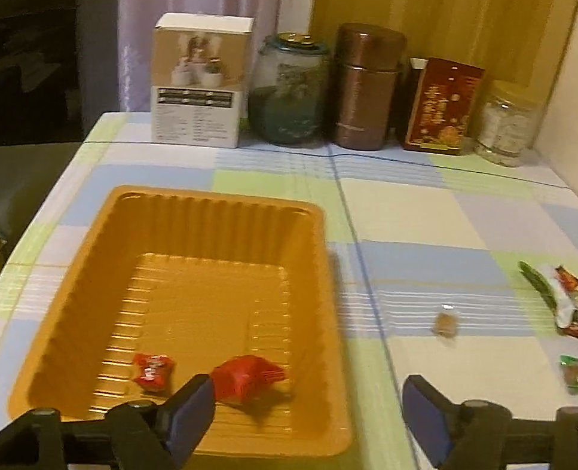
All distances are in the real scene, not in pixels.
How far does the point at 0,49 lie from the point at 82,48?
18.0cm

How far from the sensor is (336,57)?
0.667 meters

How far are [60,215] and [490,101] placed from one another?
0.716m

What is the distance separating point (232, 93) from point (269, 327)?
368 mm

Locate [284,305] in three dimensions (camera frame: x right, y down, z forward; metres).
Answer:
(-0.005, 0.066, 0.421)

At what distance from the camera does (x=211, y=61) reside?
0.586 meters

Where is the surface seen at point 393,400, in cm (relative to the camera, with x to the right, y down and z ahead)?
(8.6, 13.6, 34.4)

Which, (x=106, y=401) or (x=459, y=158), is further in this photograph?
(x=459, y=158)

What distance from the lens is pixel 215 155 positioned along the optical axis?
648 mm

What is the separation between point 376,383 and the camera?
1.174 feet

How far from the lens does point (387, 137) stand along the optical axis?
0.754 metres

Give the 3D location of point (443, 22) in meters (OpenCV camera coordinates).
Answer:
(0.265, -0.381, 0.693)

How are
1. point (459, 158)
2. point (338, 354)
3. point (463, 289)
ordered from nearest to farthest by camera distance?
point (338, 354), point (463, 289), point (459, 158)

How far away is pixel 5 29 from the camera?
2.206ft

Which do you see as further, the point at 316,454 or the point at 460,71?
the point at 460,71

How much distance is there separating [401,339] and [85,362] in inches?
10.98

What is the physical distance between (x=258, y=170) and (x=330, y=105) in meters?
0.182

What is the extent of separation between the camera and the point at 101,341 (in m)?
0.342

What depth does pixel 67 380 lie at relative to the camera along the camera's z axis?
0.925ft

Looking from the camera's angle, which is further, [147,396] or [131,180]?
[131,180]

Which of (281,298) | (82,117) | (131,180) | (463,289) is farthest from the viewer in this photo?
(82,117)

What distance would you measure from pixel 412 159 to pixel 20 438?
71.1 centimetres

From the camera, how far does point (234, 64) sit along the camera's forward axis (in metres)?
0.592
